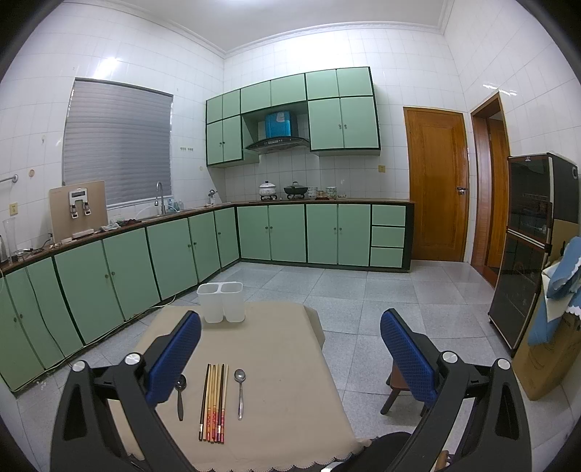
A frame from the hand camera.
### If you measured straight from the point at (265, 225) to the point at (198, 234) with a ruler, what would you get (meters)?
Somewhere around 0.85 meters.

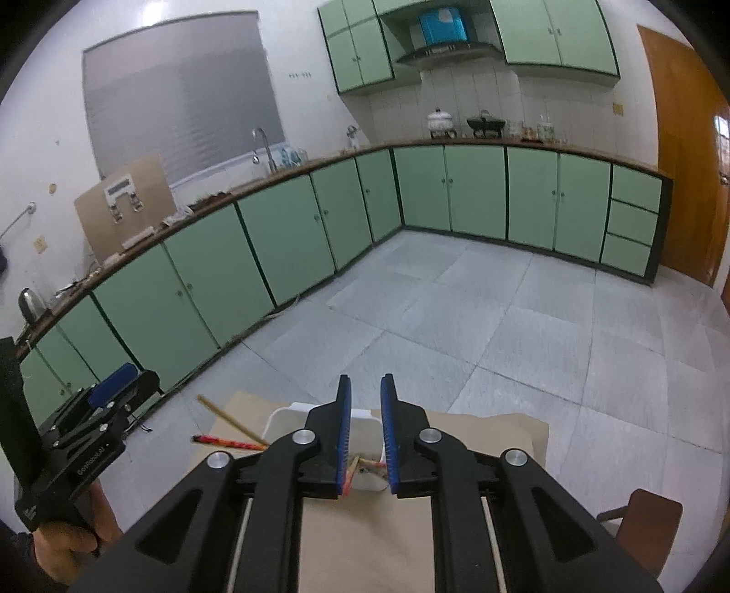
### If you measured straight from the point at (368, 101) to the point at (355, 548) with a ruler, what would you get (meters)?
Somewhere around 3.21 meters.

